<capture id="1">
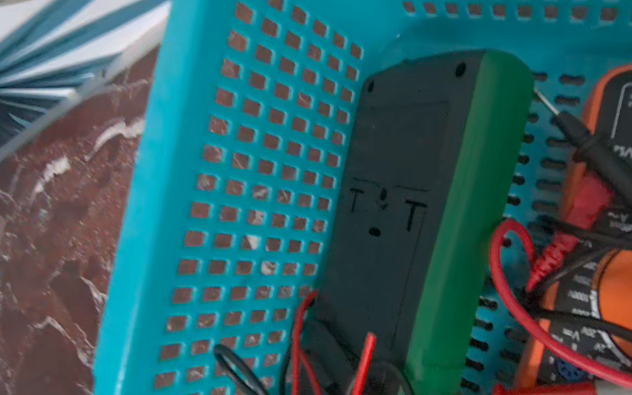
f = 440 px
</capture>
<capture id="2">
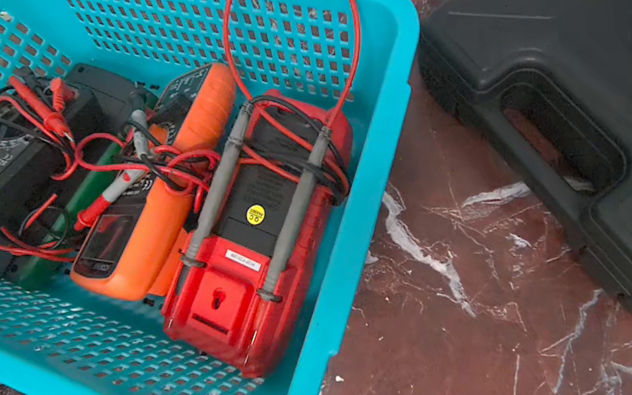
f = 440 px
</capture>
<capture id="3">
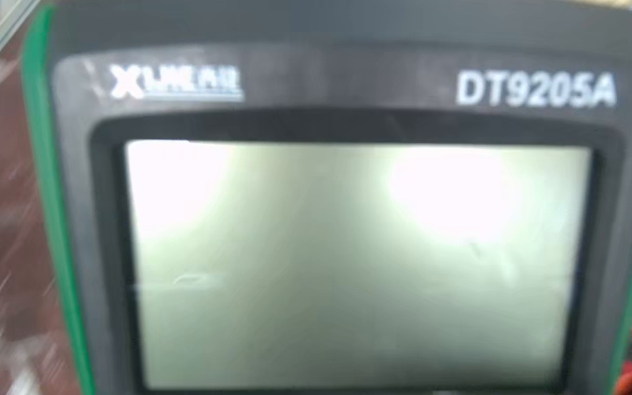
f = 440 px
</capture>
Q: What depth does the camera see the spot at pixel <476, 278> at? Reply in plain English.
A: About 2.4 inches.
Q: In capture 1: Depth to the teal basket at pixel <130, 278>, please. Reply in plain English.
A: Close to 6.6 inches.
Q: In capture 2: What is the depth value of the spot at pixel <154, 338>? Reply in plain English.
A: Looks like 12.7 inches.
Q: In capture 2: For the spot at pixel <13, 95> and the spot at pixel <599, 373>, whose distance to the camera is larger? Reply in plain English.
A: Probably the spot at pixel <13, 95>.
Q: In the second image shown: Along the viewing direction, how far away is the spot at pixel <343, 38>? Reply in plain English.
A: Maybe 12.0 inches.
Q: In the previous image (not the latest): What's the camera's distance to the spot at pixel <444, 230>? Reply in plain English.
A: I'd say 12.6 inches.
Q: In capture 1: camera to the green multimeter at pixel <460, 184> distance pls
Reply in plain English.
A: Maybe 5.8 inches.
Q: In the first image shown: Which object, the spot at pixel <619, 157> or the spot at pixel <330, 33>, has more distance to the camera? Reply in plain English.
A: Farther: the spot at pixel <330, 33>
